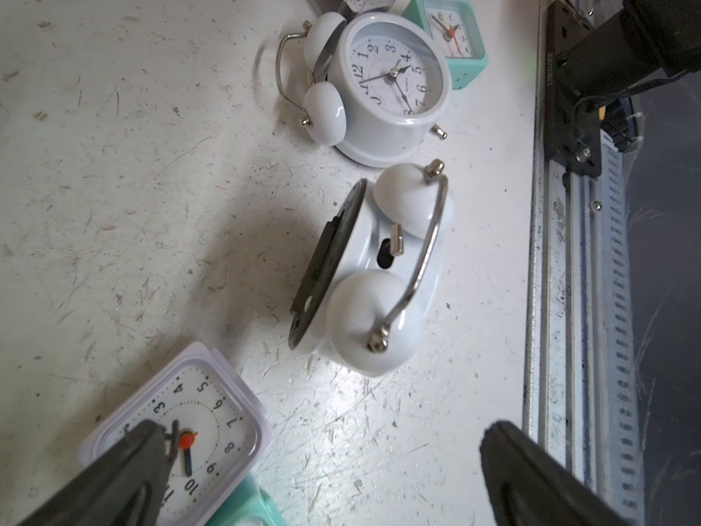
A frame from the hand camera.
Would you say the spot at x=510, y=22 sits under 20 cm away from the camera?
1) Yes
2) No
2
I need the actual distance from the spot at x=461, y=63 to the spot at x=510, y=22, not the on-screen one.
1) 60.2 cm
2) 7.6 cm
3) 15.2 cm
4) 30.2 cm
3
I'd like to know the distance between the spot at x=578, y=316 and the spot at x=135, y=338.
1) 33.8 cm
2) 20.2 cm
1
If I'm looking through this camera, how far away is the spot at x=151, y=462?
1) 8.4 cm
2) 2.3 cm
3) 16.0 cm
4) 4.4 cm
1
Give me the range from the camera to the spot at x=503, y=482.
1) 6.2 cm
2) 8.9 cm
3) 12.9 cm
2
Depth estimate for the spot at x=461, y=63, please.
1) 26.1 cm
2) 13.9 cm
1
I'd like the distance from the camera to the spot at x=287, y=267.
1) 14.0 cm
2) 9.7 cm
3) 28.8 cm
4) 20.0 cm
4
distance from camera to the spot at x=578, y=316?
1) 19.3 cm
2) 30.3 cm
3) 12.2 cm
2
